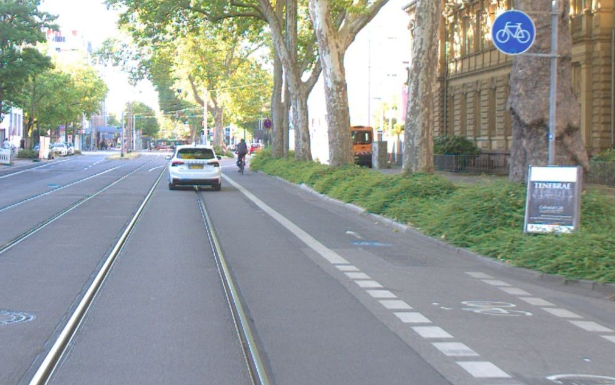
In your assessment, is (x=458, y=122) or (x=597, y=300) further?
(x=458, y=122)

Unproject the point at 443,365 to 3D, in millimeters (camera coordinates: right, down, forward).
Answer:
(955, 1165, 7181)

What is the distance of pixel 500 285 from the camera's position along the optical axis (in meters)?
11.6

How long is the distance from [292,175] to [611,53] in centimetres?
1262

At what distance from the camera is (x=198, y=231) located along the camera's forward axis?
1719 centimetres

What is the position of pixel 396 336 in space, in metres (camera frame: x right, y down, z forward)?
(0.72, 1.11, 8.19)

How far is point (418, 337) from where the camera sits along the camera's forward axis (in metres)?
8.12

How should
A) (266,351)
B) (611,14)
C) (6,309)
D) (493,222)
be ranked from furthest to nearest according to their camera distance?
(611,14)
(493,222)
(6,309)
(266,351)

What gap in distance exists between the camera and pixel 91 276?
1123 cm

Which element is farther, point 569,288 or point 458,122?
point 458,122

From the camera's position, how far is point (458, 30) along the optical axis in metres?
57.3

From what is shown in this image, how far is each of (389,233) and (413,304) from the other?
848cm

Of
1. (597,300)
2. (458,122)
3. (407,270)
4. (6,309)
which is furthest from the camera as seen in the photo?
(458,122)

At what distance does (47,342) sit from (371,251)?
764 cm

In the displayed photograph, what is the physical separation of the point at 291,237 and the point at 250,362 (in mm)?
9437

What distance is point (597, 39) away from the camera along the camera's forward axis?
37470 millimetres

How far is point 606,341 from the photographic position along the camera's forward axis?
329 inches

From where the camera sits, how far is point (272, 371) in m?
6.83

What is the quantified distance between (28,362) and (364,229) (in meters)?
12.4

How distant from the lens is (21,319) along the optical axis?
8452mm

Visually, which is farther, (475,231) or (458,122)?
(458,122)

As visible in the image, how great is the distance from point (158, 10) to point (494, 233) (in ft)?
147

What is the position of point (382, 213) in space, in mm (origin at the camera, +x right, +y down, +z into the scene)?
(1638, 437, 21808)
